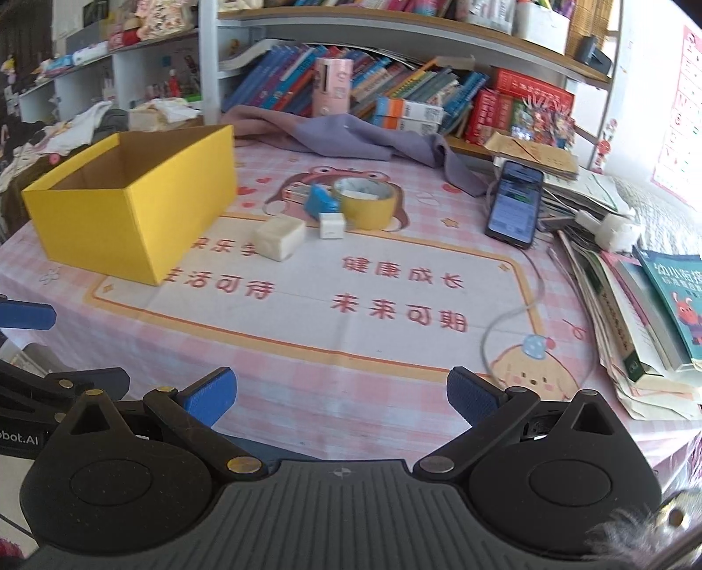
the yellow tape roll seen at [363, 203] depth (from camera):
40 cm
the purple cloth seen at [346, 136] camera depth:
59 cm
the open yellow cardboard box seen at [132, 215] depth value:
25 cm
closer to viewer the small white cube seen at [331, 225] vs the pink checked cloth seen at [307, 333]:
the pink checked cloth
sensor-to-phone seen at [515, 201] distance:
44 cm
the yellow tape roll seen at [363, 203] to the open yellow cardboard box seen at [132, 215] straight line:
27 cm
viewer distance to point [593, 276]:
36 cm
